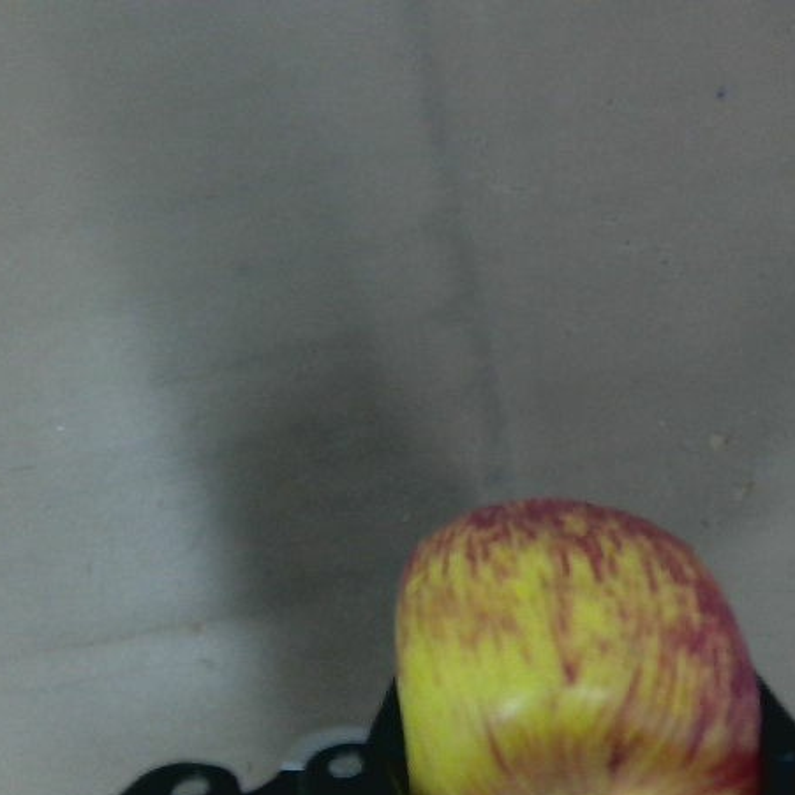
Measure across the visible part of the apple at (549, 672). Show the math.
Physical size ≈ 5.4 cm
Opposite edges: (397, 672), (753, 672)
Size in the image = 753 - 397 = 356 px
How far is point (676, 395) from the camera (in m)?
0.177
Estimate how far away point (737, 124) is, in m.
0.166
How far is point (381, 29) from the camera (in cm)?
16.4
